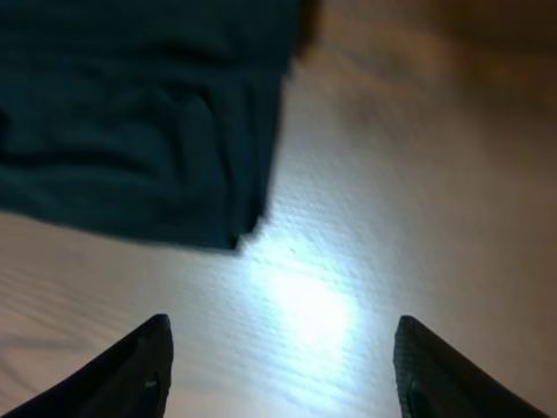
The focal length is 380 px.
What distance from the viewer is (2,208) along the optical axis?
0.231m

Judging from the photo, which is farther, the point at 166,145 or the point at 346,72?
the point at 166,145

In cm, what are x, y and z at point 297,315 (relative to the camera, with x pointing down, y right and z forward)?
(5.5, 1.0, 19.4)

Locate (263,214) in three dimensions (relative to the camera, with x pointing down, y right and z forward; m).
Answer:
(0.002, -0.007, 0.181)

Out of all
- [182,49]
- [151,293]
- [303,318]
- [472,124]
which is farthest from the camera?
[151,293]

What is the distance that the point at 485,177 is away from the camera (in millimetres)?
148

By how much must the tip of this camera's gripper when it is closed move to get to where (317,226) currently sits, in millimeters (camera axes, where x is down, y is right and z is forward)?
(-26, 17, 81)

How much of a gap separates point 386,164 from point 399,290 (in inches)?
2.36

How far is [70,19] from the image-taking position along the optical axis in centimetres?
17.6

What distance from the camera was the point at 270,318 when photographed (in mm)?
199

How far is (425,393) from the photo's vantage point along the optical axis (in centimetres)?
7.7

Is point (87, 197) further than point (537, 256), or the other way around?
point (87, 197)

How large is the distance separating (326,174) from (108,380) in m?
0.122

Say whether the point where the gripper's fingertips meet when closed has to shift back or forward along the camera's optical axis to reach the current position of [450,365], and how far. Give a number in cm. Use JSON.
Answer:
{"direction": "back", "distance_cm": 2.5}

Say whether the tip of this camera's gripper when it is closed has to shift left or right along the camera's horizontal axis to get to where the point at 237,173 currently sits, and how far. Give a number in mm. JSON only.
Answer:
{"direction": "left", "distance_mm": 20}

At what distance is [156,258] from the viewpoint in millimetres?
209

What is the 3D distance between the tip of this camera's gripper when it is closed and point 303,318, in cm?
10.2

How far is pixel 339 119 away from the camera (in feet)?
0.516

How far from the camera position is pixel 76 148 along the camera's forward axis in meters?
0.197

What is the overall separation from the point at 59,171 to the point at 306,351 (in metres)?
0.164

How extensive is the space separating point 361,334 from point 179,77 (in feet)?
0.494

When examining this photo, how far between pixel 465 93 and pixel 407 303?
0.095 m

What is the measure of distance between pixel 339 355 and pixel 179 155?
130mm

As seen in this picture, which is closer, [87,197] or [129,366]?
[129,366]

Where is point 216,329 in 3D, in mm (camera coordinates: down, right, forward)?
(67, -35, 212)

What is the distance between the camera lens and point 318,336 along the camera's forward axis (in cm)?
19.4

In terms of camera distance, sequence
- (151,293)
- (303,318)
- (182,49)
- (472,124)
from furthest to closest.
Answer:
1. (151,293)
2. (303,318)
3. (182,49)
4. (472,124)
